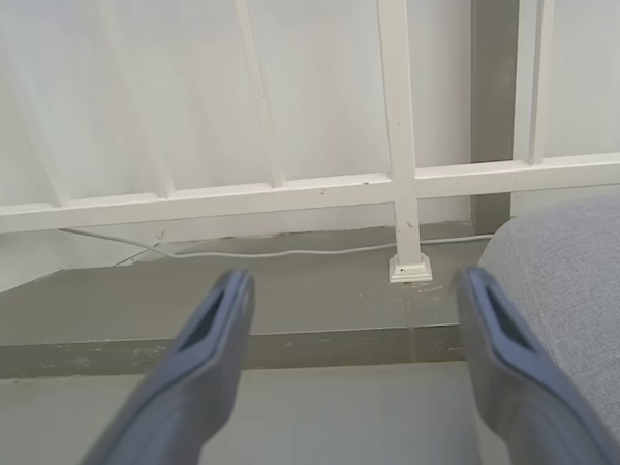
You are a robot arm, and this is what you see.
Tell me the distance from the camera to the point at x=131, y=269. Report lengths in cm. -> 104.8
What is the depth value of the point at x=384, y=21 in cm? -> 68.1
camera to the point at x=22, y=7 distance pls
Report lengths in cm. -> 93.5
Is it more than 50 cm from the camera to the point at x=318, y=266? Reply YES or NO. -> YES
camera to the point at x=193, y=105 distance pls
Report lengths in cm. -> 103.4
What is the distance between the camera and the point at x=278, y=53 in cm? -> 96.0
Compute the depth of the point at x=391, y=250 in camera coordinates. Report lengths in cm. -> 95.1
